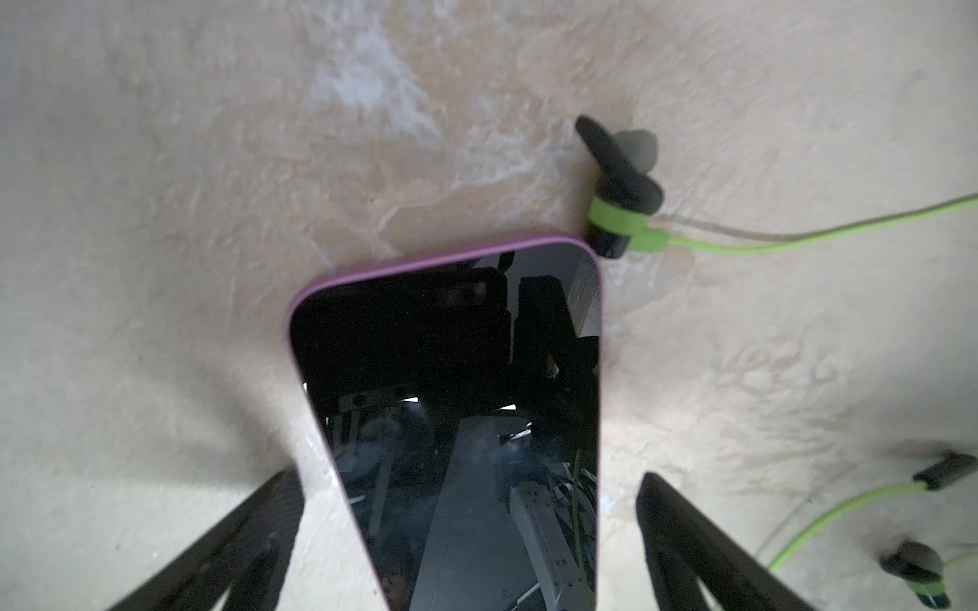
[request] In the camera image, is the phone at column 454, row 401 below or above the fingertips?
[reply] above
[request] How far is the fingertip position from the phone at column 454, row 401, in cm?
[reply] 3 cm
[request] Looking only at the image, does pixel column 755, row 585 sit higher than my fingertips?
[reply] no
